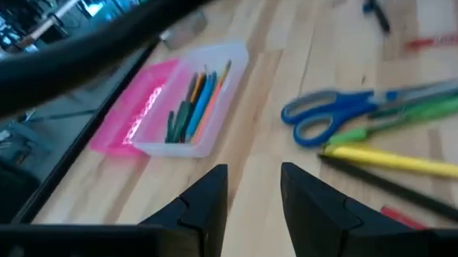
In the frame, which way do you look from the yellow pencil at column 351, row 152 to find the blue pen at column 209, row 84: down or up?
up
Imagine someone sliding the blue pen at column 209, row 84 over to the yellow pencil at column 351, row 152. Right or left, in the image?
right
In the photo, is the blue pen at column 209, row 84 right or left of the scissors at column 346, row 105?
left
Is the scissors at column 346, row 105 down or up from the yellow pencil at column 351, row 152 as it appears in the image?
up
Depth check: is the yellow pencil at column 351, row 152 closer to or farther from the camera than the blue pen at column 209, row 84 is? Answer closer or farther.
closer
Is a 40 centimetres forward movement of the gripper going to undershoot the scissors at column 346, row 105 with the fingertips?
no
